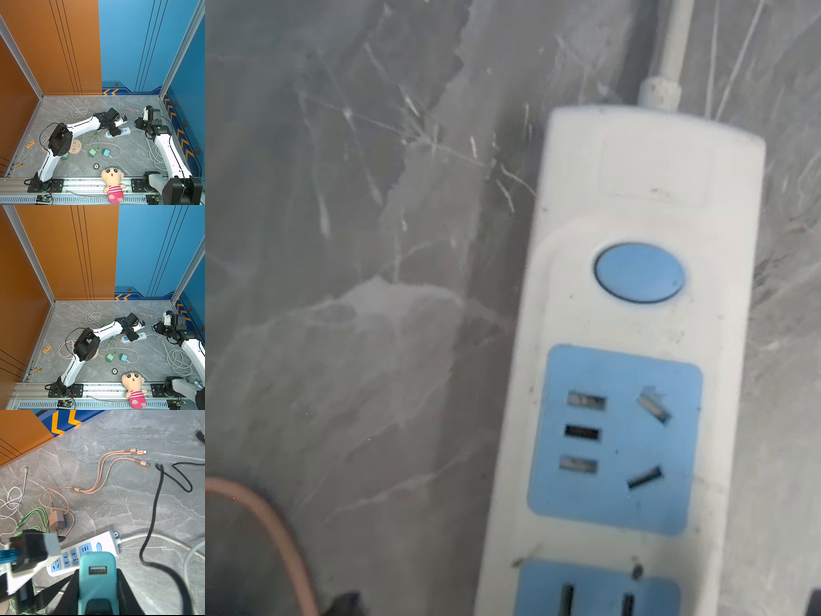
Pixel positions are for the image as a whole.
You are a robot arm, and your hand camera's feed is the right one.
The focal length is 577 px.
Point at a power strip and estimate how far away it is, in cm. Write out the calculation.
Location: (622, 497)
Edges: (498, 459), (728, 487)
Span in the image = √((728 - 498)² + (487 - 459)²) = 232 px
Physical span ≈ 5.0 cm
Distance from the camera = focal length × physical span / span in the image = 577 × 5.0 / 232 = 12.4 cm
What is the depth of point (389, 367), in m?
0.154
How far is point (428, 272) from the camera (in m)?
0.157
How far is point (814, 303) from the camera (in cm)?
15.6
